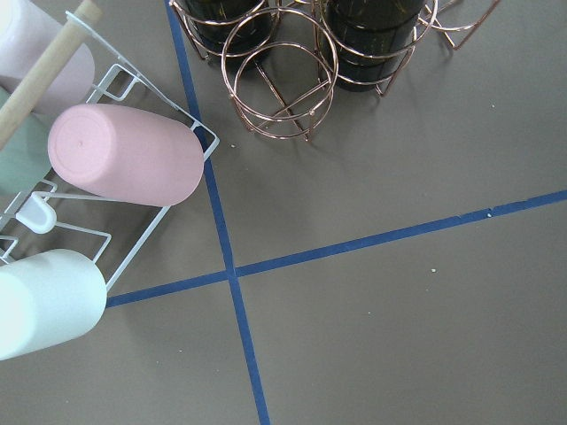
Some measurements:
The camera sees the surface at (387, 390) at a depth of 0.403 meters.
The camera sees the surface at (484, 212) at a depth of 0.407 meters.
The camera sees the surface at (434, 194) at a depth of 0.409 meters.
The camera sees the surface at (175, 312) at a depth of 0.413 meters.
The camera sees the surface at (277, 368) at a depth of 0.407 meters.
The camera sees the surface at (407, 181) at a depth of 0.411 meters.
